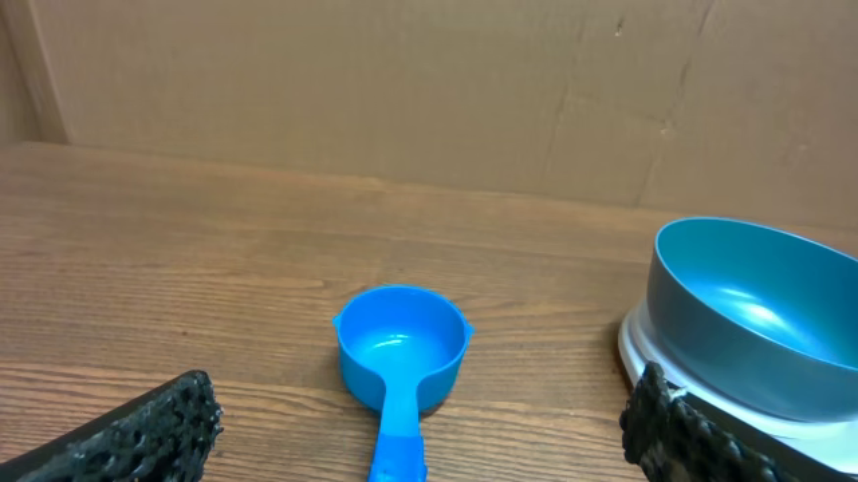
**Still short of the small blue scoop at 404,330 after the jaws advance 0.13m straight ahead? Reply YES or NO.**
YES

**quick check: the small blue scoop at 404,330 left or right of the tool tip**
Left

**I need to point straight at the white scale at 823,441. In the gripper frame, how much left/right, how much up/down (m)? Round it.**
Right by 0.24m, then down by 0.15m

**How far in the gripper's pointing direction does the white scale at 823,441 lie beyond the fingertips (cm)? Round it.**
Approximately 11cm

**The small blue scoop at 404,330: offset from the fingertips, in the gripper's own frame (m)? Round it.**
Left by 0.02m, then down by 0.13m, then forward by 0.20m

